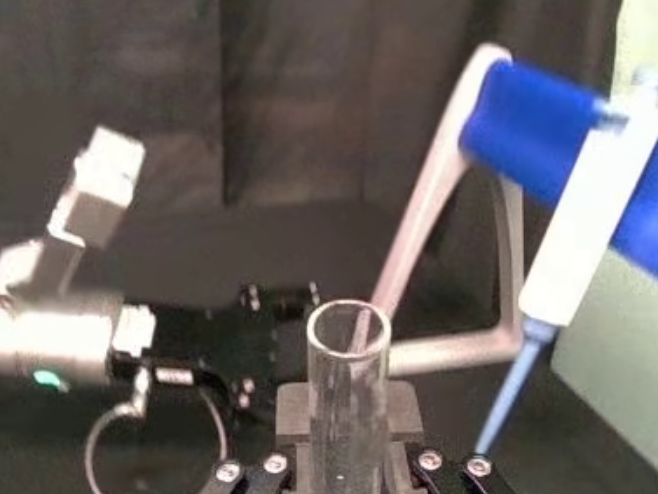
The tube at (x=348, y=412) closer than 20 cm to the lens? yep
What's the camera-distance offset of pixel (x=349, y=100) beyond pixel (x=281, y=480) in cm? 71.1 cm
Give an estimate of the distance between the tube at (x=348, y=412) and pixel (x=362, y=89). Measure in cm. 74.0 cm
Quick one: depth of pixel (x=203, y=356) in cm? 40.8 cm
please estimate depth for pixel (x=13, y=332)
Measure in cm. 38.3 cm
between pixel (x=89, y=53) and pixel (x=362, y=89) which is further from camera pixel (x=362, y=89)
